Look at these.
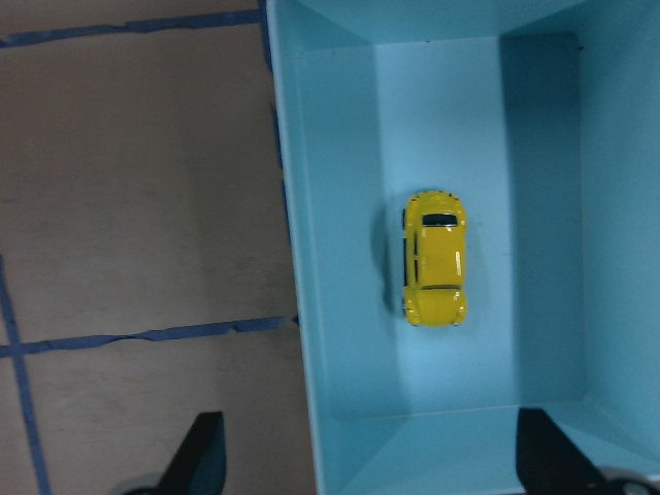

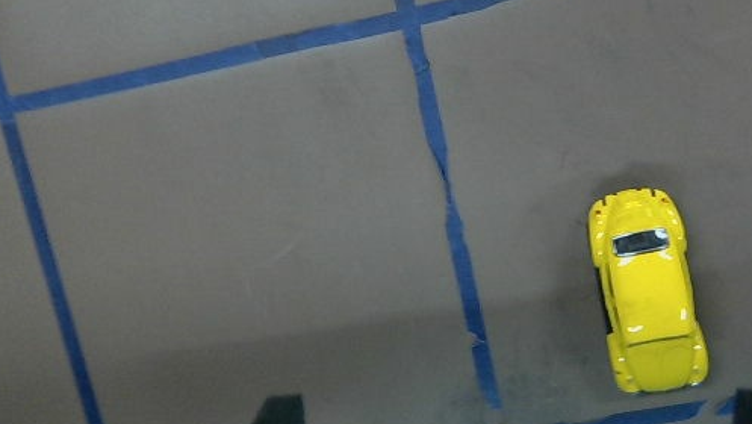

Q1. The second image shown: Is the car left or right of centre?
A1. right

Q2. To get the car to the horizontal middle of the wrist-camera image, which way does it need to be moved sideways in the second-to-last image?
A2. left

